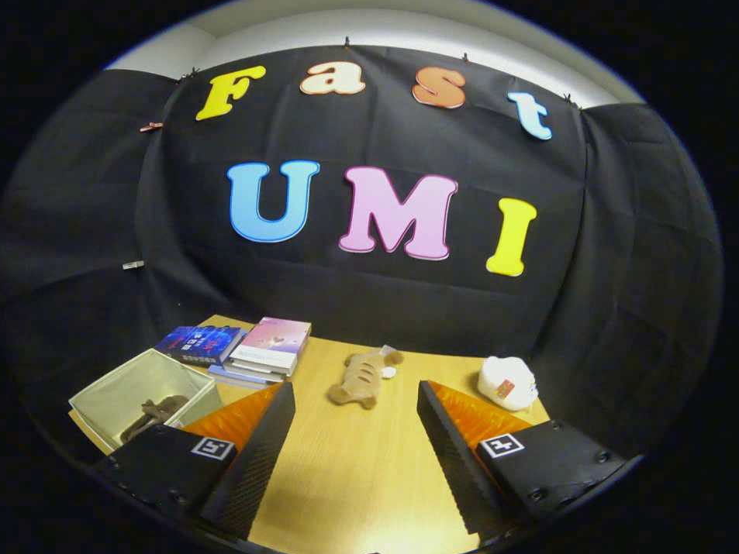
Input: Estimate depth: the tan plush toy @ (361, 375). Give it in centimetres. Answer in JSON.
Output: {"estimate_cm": 56.9}
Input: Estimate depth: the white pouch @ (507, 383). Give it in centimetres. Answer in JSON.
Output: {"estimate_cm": 46.4}
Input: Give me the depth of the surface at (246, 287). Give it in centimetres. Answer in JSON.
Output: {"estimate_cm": 89.4}
